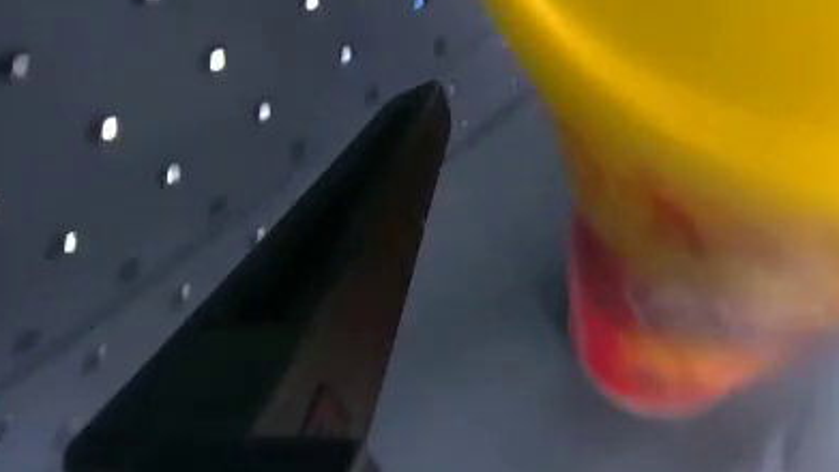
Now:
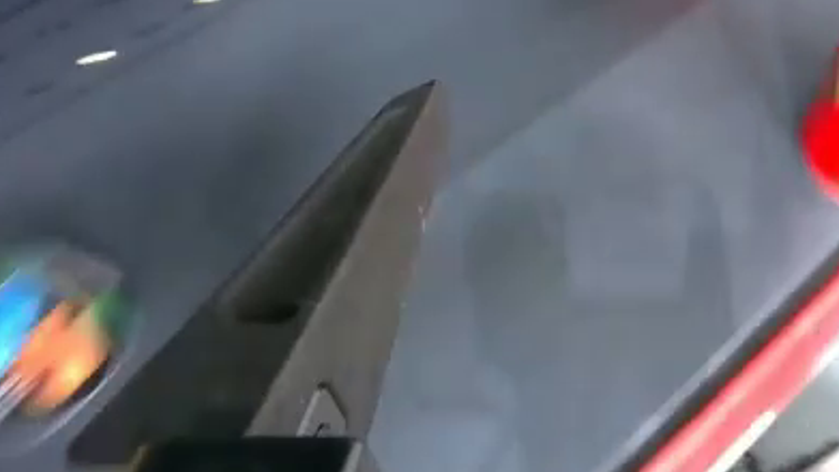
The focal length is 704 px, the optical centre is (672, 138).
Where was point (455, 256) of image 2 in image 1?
out of view
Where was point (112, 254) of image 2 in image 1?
out of view
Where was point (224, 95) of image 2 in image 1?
out of view
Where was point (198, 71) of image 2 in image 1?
out of view
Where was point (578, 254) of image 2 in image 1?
out of view
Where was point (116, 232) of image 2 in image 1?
out of view
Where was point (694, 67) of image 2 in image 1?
out of view
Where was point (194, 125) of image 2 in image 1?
out of view
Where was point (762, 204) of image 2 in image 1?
out of view
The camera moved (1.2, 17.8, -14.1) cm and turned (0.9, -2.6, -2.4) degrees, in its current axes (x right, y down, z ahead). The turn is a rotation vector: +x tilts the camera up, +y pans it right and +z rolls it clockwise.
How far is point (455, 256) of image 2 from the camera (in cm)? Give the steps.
Match in image 1: out of view, so can't triangulate
Estimated depth ≈ 29.9 cm
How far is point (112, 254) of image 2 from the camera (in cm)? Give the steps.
Match in image 1: out of view, so can't triangulate
Estimated depth ≈ 29.7 cm
